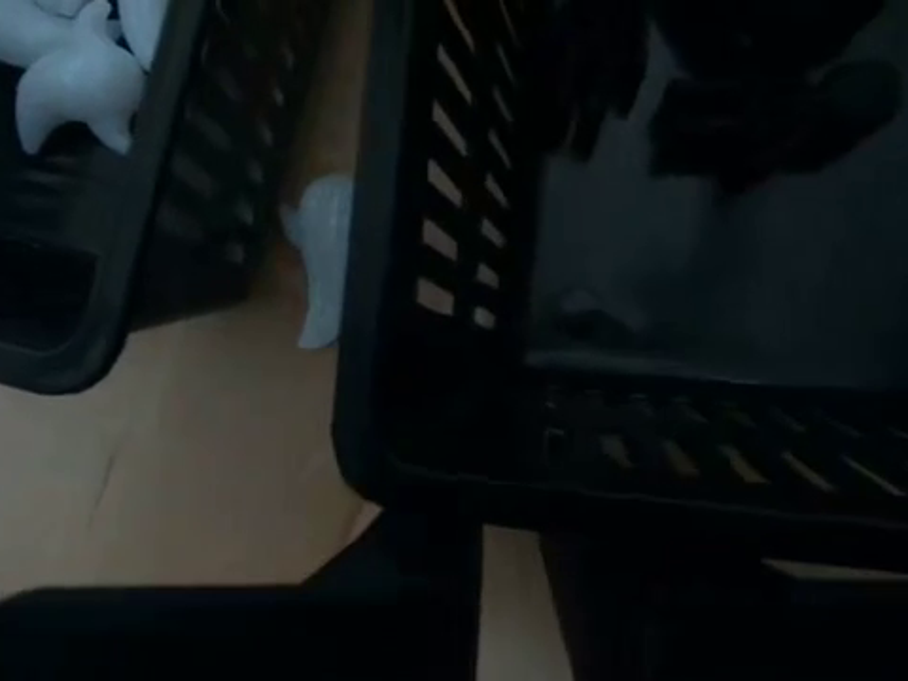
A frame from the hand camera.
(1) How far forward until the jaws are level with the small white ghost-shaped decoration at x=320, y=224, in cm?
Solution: 1.4 cm
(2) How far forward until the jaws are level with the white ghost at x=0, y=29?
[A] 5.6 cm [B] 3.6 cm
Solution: B
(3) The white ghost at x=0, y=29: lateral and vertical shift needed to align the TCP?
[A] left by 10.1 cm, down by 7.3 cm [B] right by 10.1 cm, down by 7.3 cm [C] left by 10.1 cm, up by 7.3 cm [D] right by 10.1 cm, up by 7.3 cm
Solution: C
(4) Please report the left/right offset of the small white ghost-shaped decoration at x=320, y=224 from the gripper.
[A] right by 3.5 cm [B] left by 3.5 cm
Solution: B
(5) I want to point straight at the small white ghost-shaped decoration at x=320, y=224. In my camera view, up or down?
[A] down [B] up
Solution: B
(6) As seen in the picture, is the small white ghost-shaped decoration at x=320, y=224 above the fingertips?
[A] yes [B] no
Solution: A
